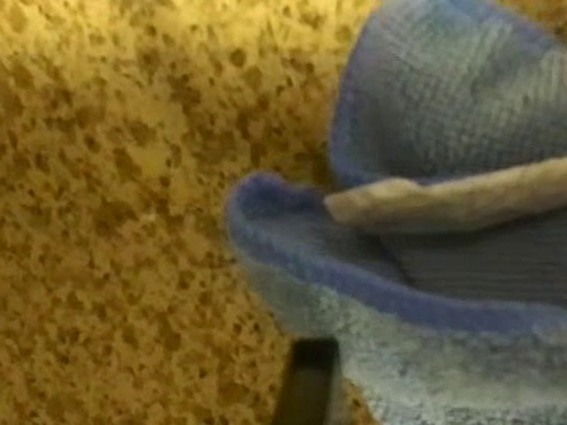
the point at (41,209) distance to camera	11.6 inches
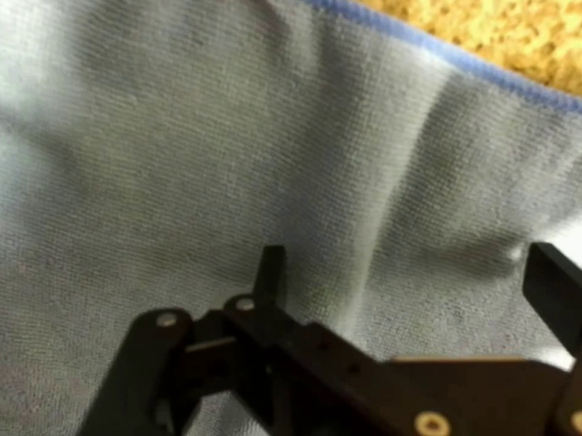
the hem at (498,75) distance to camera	5.3 inches
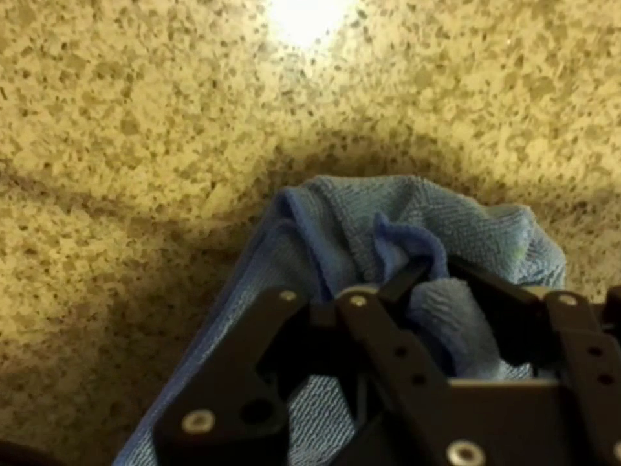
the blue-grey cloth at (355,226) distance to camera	6.8 inches
